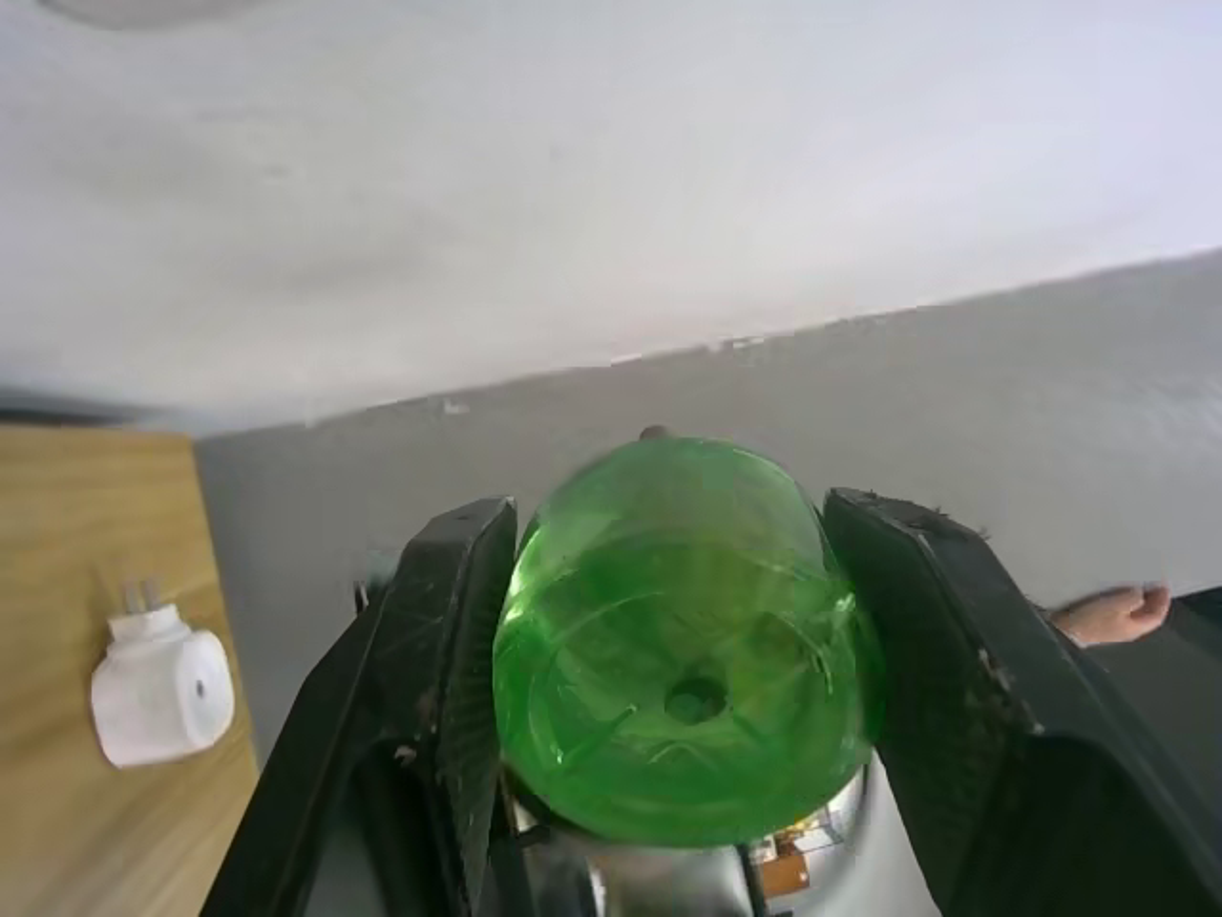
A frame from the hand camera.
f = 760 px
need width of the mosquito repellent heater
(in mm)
64 millimeters
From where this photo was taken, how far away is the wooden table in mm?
342 millimeters
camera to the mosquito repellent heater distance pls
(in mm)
349 millimeters
